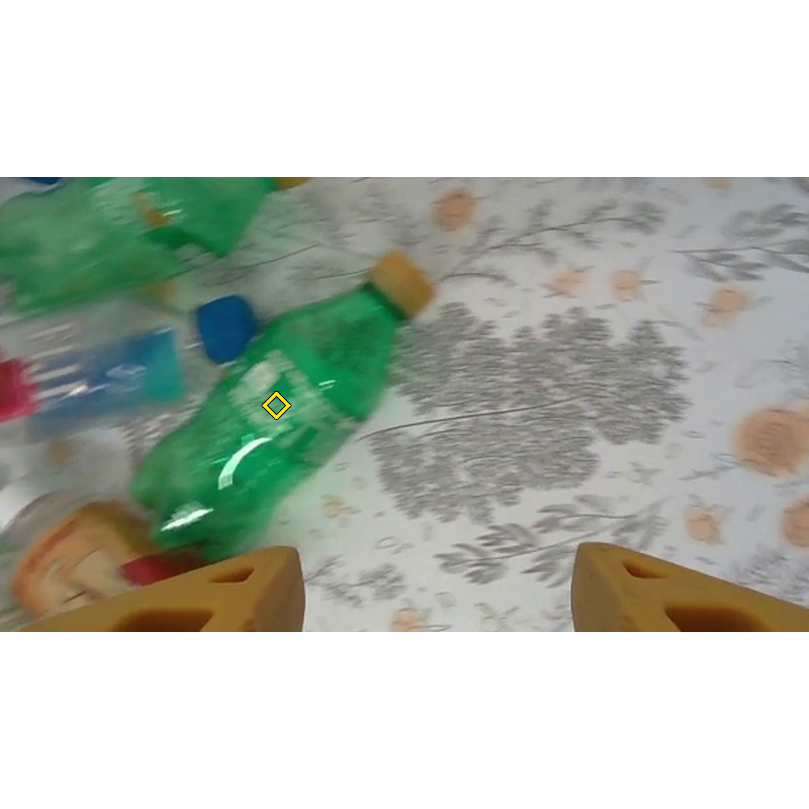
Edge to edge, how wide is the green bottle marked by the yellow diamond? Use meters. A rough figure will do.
0.06 m

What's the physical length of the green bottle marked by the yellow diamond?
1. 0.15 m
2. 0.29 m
1

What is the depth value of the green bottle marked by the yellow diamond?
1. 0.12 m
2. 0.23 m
2

